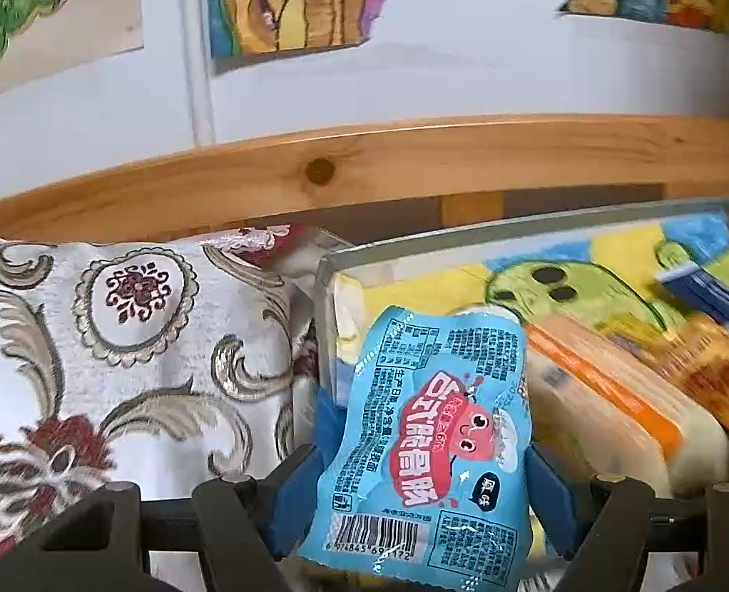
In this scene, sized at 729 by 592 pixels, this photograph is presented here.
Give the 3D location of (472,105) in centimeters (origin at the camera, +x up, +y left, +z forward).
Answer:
(15.7, -8.5, 41.1)

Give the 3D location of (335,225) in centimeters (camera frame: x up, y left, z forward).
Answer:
(4.9, 2.1, 37.4)

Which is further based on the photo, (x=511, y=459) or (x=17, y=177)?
(x=17, y=177)

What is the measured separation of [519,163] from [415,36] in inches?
5.29

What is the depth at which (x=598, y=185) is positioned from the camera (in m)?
0.374

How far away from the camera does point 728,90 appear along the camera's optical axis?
0.406 metres

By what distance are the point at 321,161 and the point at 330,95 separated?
8.1 cm

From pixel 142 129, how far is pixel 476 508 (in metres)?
0.394

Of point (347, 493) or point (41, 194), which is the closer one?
point (347, 493)

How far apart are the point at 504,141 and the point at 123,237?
10.99 inches

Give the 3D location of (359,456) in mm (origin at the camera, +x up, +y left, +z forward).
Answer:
(-44, 2, 143)

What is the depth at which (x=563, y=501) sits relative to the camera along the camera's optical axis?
3.94 inches

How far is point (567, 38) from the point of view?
0.390 m

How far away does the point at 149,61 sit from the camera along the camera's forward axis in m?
0.377

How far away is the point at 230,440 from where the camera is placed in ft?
0.755

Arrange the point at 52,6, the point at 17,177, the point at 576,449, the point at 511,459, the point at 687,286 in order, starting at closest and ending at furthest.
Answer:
the point at 511,459 → the point at 576,449 → the point at 687,286 → the point at 52,6 → the point at 17,177

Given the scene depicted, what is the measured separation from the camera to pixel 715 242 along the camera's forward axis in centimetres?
36.5

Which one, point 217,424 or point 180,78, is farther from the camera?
point 180,78

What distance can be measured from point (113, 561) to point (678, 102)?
1.721 ft

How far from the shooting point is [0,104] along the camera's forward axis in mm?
371

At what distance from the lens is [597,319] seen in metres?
0.318

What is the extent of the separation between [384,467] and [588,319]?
0.230 m

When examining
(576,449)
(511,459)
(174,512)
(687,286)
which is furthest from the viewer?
(687,286)
